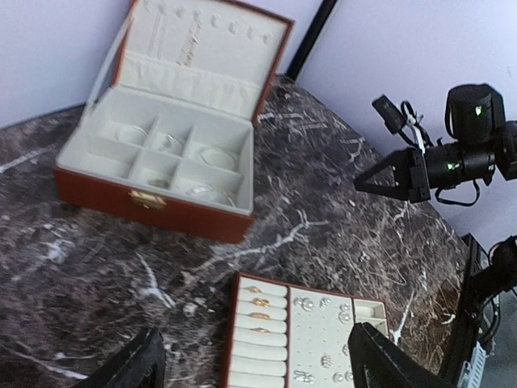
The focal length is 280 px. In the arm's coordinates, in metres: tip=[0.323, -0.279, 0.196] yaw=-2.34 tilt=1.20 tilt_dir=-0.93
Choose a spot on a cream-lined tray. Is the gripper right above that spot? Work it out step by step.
Cream-lined tray: at (232, 338)
Where the gripper would land: (185, 378)
Gap right in the picture ≈ 0.038 m
Gap up in the picture ≈ 0.041 m
Picture right, in the arm's axes = (cos(yaw), sin(yaw)) = (cos(-2.34), sin(-2.34)) = (-0.696, -0.718)
Picture up, in the arm's axes = (-sin(yaw), cos(yaw)) = (0.718, -0.696)
Move = gap right * picture right + gap up * picture up = 0.038 * (-0.696, -0.718) + 0.041 * (0.718, -0.696) = (0.003, -0.056) m
New position = tip + move = (0.323, -0.279) + (0.003, -0.056) = (0.326, -0.335) m
Length of the move = sqrt(0.003^2 + (-0.056)^2) = 0.056 m
Lined up (within 0.02 m)? 0.056 >= 0.02, so no
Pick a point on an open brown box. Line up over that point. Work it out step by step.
Open brown box: at (153, 206)
Where the gripper would land: (185, 378)
Gap right in the picture ≈ -0.059 m
Gap up in the picture ≈ 0.159 m
Picture right, in the arm's axes = (cos(yaw), sin(yaw)) = (cos(-2.34), sin(-2.34)) = (-0.696, -0.718)
Picture up, in the arm's axes = (-sin(yaw), cos(yaw)) = (0.718, -0.696)
Move = gap right * picture right + gap up * picture up = -0.059 * (-0.696, -0.718) + 0.159 * (0.718, -0.696) = (0.155, -0.068) m
New position = tip + move = (0.323, -0.279) + (0.155, -0.068) = (0.478, -0.347) m
Length of the move = sqrt(0.155^2 + (-0.068)^2) = 0.169 m
Lined up before the move (within 0.02 m)? 0.169 >= 0.02, so no
